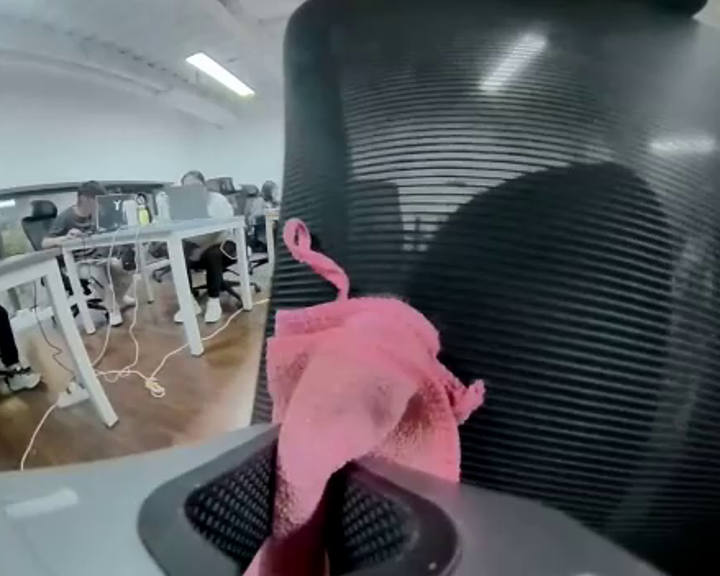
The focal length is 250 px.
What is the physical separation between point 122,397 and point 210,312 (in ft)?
2.983

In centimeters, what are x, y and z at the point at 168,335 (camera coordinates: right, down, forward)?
(-128.6, 31.3, 133.5)

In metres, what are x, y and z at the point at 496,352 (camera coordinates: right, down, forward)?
(0.056, 0.025, 0.097)

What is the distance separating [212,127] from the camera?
324.7 cm

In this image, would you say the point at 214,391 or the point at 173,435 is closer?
the point at 173,435

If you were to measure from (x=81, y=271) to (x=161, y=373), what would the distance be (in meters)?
1.302

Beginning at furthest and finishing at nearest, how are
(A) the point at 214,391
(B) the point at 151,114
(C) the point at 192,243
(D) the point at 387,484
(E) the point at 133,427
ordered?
(B) the point at 151,114 → (C) the point at 192,243 → (A) the point at 214,391 → (E) the point at 133,427 → (D) the point at 387,484

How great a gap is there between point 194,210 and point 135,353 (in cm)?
97.9

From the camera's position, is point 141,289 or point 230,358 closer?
point 230,358

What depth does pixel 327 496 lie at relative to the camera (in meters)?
0.073

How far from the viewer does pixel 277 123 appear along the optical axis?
326.2 cm

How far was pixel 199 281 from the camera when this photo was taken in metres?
2.034

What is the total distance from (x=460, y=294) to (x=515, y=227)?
1.47 inches

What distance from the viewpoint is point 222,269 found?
1724 millimetres

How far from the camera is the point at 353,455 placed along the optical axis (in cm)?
7.5

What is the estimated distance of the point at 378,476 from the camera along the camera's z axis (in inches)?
2.64

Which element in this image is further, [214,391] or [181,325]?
[181,325]

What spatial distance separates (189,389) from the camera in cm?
93.2

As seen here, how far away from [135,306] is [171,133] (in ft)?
9.090

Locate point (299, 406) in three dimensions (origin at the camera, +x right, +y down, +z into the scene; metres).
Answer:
(-0.020, 0.042, 0.079)

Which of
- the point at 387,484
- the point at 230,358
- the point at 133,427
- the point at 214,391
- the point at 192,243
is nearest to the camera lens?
the point at 387,484

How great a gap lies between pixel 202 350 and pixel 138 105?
346.8cm

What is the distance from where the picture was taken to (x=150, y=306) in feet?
5.715
